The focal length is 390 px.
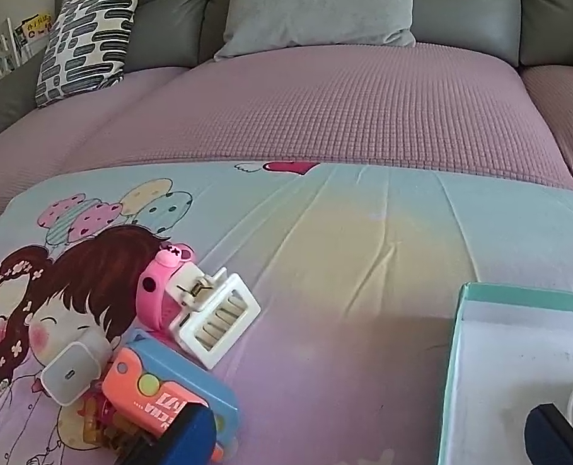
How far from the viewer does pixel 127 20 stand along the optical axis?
2.946 feet

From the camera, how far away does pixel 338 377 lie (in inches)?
7.64

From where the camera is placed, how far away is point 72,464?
0.18 m

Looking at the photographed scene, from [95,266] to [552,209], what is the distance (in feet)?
1.26

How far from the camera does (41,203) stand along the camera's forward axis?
436 millimetres

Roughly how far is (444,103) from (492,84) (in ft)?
0.47

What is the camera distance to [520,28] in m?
0.67

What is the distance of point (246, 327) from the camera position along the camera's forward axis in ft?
0.75

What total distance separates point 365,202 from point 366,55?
0.44 m

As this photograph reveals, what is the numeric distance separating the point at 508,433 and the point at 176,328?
182 millimetres

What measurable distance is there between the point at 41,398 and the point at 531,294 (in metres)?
0.33

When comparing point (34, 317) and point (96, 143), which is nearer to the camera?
point (34, 317)

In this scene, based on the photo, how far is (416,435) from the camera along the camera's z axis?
0.16m

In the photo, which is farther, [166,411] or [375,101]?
[375,101]

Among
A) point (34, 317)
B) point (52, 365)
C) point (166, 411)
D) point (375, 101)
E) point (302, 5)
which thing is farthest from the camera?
point (302, 5)

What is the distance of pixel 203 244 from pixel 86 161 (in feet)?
1.21

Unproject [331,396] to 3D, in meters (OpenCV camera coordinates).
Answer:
(0.021, 0.084, 0.187)

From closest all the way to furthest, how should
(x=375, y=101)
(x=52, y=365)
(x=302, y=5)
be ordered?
1. (x=52, y=365)
2. (x=375, y=101)
3. (x=302, y=5)

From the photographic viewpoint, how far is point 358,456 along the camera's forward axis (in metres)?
0.16

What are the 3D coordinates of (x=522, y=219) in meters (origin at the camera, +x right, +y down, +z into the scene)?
(0.177, -0.016, 0.256)

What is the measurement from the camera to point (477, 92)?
477 millimetres

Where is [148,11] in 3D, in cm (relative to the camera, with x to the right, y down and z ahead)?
(-42.3, -64.3, 93.8)

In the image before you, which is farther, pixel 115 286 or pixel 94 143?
pixel 94 143
